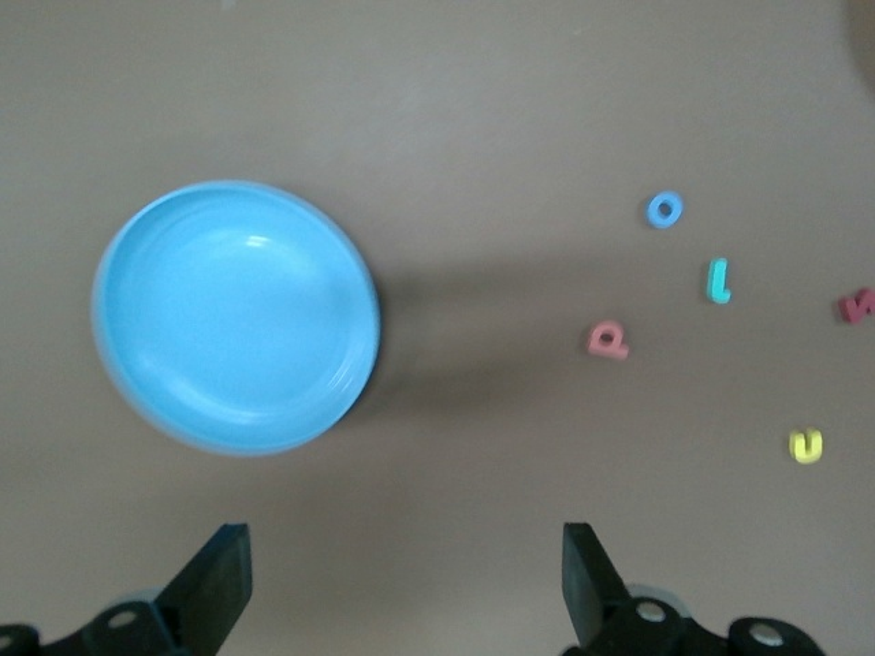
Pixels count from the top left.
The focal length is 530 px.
The blue plate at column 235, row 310 is located 276 millimeters from the end effector's fingertips.
